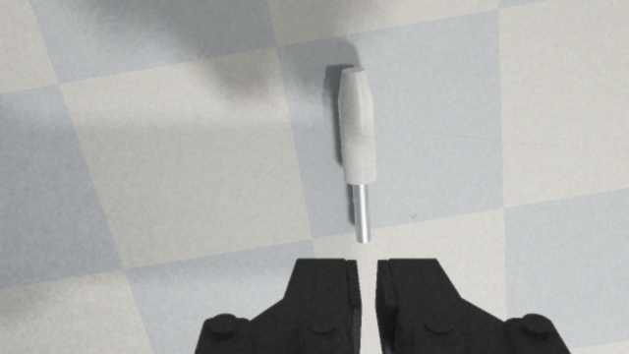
Are my fingertips within 90 millimeters of the plug? Return a boolean. -> True
How do I get my jaws over to the point at (483, 80)? Need all three directions. -> Right by 30 millimeters; up by 30 millimeters; forward by 40 millimeters.
The point at (275, 258) is how far from the camera? -> 150 millimeters.
What about the point at (50, 352), within 52 millimeters of the jaw tips? Return a boolean. -> False
Does the ray from the fingers go within 40 millimeters of the point at (275, 258)? Return a boolean. -> True
